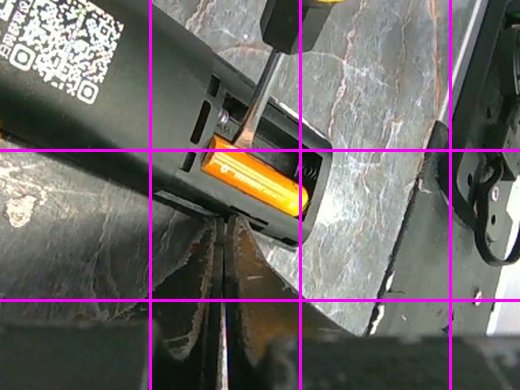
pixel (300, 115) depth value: 17.9 centimeters
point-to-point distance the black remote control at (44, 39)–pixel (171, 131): 3.4 centimeters
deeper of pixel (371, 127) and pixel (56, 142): pixel (371, 127)
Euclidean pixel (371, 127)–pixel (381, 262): 5.6 centimeters
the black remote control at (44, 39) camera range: 9.6 centimeters
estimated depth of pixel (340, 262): 20.4 centimeters
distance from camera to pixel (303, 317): 8.5 centimeters
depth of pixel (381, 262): 22.6 centimeters
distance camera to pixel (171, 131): 11.9 centimeters
